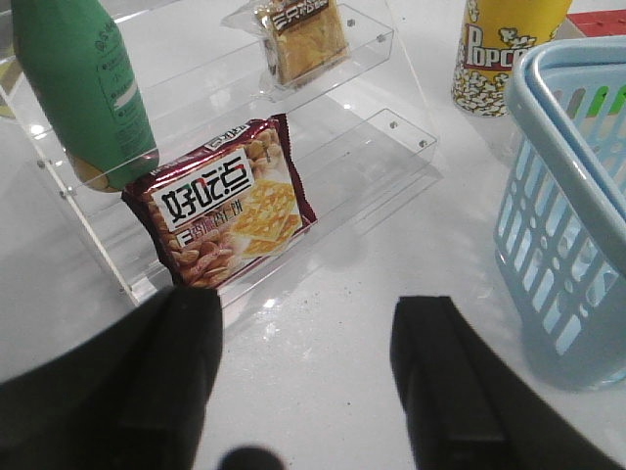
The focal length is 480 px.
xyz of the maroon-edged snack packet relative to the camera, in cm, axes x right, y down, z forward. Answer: (-7.4, -0.3, 38.0)
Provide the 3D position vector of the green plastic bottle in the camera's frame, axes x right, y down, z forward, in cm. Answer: (-14.6, -9.8, 29.2)
